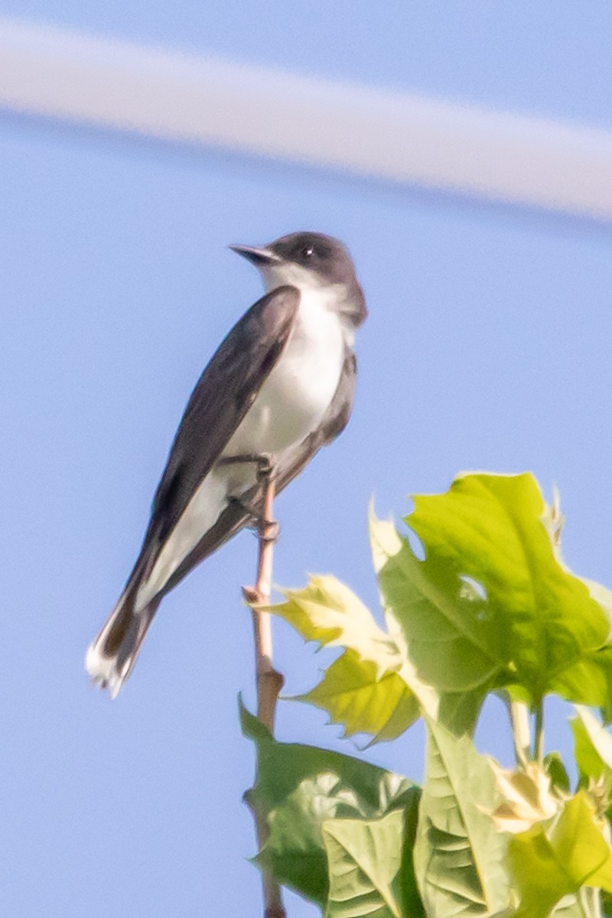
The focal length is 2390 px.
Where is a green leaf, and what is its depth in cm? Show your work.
Position in the image: (314, 802)
Edge pixels: (266, 817), (405, 779)
Apparent size = √((405 - 266)² + (817 - 779)²) = 144 px
Actual size ≈ 5.1 cm
Distance from the camera = focal length · actual size / apparent size = 2390 · 5.1 / 144 = 84.6 cm
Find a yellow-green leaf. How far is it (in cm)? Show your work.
Position in the image: (364, 698)
Edge pixels: (320, 681), (415, 719)
Apparent size = √((415 - 320)² + (719 - 681)²) = 102 px
Actual size ≈ 3.7 cm
Distance from the camera = focal length · actual size / apparent size = 2390 · 3.7 / 102 = 86.7 cm
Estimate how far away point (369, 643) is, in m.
0.853
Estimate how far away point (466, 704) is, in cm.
86.4
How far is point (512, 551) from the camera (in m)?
0.864
